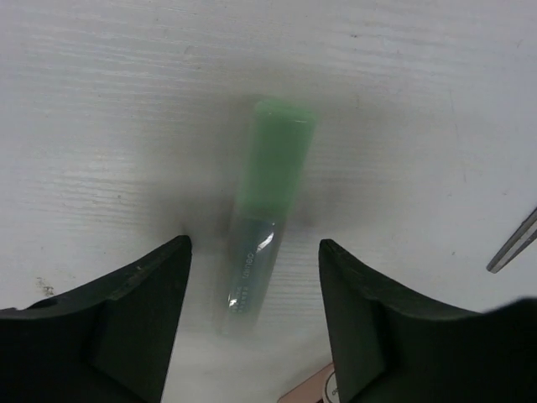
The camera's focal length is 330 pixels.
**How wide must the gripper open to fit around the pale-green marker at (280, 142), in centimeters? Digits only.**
2.4

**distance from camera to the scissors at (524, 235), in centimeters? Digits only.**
17.3

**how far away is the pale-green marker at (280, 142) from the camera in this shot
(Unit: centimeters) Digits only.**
13.0

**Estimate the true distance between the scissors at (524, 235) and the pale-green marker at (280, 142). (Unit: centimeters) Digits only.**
14.5

